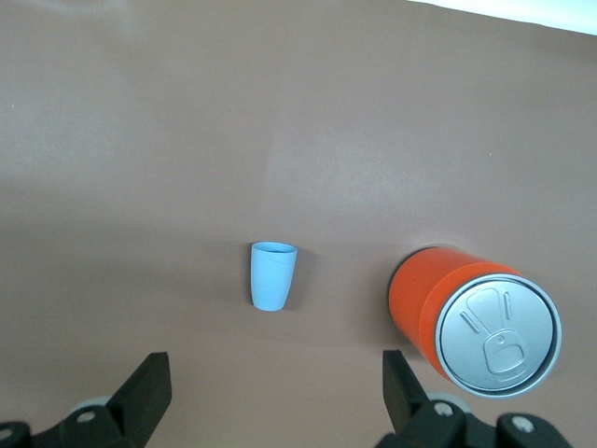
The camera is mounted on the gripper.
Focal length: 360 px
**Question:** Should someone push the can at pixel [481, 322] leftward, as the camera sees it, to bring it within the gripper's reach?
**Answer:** Yes.

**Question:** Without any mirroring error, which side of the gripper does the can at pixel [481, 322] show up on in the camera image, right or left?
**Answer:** Right.

